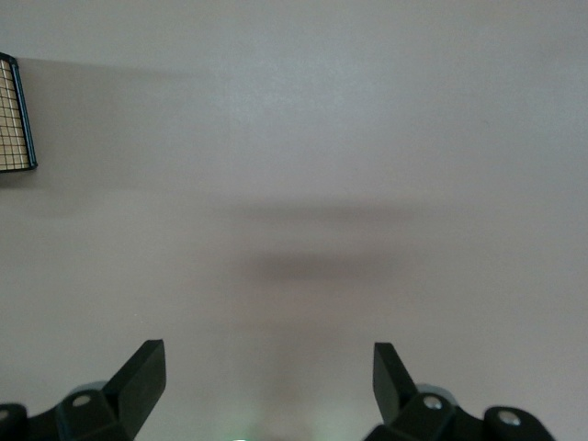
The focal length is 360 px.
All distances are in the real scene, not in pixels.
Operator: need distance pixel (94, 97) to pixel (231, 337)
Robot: ~42.3cm
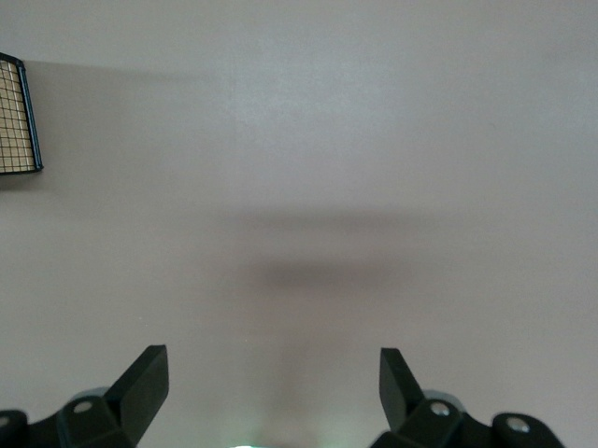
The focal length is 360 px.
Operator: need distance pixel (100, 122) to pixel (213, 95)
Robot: ~17.3cm
